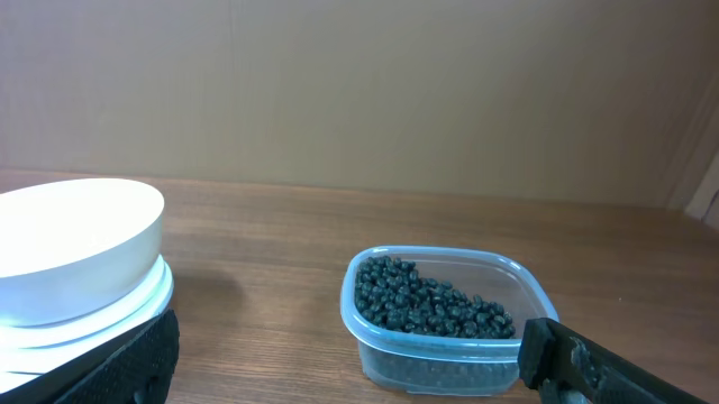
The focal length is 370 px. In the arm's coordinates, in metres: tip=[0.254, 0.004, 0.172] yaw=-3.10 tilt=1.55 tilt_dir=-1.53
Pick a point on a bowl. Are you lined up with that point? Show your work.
Bowl: at (81, 225)
Going straight down, the gripper lands: below the picture
Offset right in the picture: about -0.281 m
Offset up in the picture: about 0.252 m
Picture right, in the arm's axes = (cos(yaw), sin(yaw)) = (cos(-3.10), sin(-3.10)) = (-0.999, -0.042)
Picture up, in the arm's axes = (-sin(yaw), cos(yaw)) = (0.042, -0.999)
Move = offset right * picture right + offset up * picture up = -0.281 * (-0.999, -0.042) + 0.252 * (0.042, -0.999) = (0.291, -0.240) m
Goal = tip + move = (0.254, 0.004) + (0.291, -0.240) = (0.545, -0.236) m
Distance to move = sqrt(0.291^2 + (-0.240)^2) = 0.377 m
Lined up (within 0.02 m)? 0.377 >= 0.02, so no
